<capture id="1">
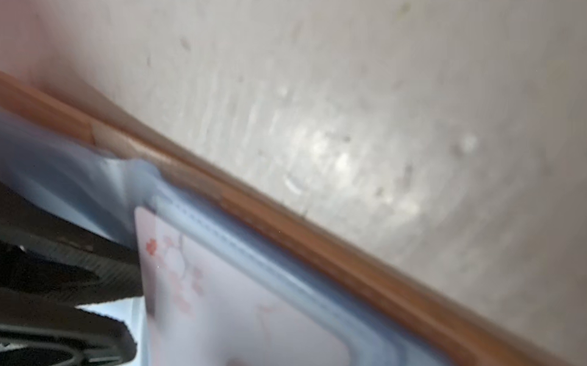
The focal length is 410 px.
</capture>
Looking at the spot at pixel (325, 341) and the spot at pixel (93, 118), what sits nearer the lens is the spot at pixel (325, 341).
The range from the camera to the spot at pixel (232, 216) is 8 cm.
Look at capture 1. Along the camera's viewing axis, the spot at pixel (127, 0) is 8 cm out.
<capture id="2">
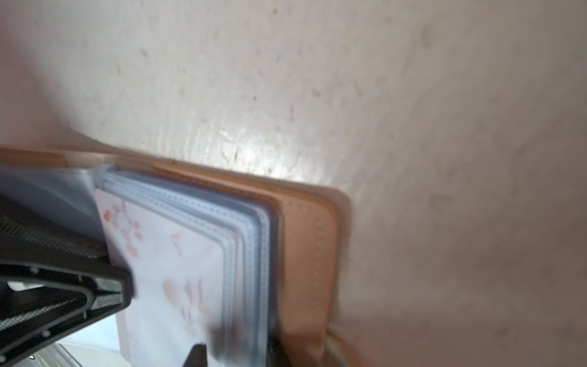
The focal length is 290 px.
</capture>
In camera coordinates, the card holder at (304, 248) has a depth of 8 cm.
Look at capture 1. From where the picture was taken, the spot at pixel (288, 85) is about 6 cm away.
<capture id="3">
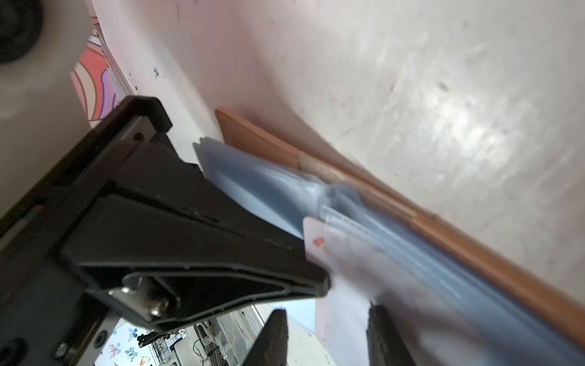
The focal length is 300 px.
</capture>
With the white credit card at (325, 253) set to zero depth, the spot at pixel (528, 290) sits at -5 cm.
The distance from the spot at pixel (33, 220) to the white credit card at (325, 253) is 9 cm.
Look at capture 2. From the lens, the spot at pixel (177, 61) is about 7 cm away.
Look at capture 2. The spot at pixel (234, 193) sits 8 cm from the camera.
